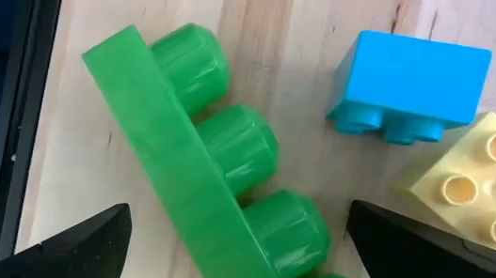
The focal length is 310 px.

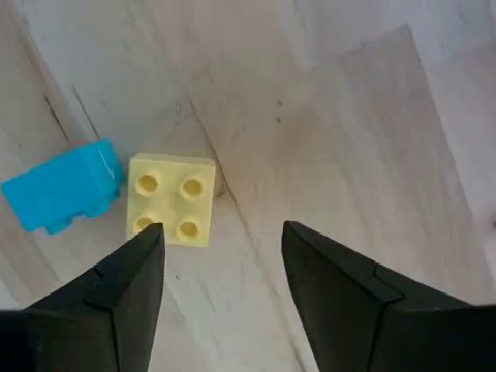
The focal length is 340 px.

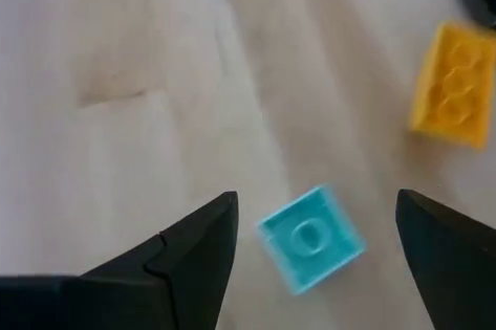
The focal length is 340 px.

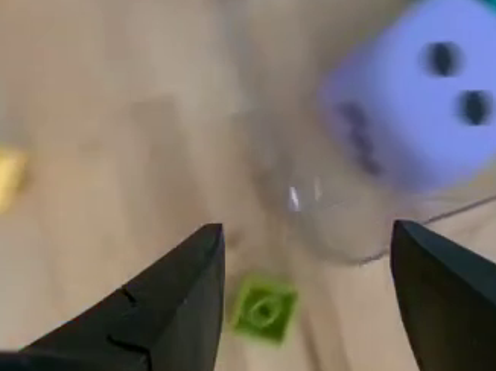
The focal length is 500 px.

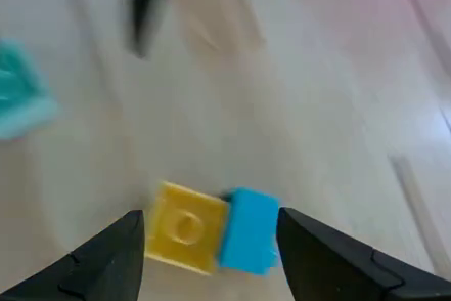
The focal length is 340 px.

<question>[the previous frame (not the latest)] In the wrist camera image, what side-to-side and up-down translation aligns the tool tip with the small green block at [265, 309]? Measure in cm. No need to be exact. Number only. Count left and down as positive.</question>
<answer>[+1, +11]</answer>
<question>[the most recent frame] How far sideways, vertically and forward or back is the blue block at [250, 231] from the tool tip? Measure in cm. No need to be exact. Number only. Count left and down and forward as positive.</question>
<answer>[-1, +1, +2]</answer>
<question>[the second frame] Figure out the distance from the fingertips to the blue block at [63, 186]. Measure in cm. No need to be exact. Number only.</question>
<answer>6</answer>
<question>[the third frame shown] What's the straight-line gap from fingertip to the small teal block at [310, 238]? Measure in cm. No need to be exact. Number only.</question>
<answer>3</answer>
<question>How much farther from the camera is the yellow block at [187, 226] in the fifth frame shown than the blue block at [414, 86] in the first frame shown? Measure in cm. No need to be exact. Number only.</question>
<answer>7</answer>
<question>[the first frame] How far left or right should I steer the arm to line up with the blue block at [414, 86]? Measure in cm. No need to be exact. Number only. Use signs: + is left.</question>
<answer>-4</answer>
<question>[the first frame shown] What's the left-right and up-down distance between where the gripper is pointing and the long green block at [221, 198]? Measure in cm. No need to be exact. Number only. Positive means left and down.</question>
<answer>[+1, -2]</answer>
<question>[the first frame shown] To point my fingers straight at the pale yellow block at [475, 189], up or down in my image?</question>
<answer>up</answer>
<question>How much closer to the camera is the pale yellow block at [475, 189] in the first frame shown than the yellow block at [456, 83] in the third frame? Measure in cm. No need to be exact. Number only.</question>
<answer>9</answer>
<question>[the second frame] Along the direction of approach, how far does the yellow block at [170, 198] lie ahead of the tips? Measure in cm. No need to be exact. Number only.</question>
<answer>2</answer>
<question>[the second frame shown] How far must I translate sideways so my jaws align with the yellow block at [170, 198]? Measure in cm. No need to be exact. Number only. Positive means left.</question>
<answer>+2</answer>
